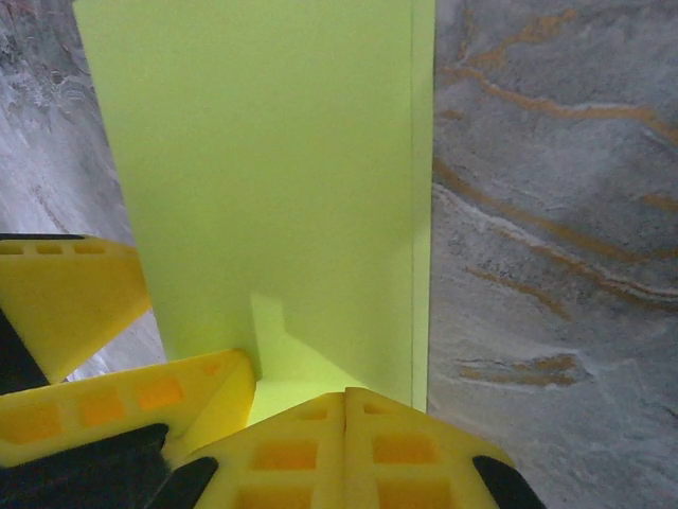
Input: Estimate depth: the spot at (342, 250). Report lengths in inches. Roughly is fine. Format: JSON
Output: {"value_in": 4}
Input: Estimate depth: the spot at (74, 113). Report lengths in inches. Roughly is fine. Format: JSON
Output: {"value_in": 7}
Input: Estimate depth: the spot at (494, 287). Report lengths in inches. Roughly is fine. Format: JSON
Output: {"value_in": 3}
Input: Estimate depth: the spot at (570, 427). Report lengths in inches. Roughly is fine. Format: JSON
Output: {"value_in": 3}
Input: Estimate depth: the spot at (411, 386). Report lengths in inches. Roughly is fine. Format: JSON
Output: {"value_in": 4}
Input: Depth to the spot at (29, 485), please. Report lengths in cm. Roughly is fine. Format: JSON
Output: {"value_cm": 7}
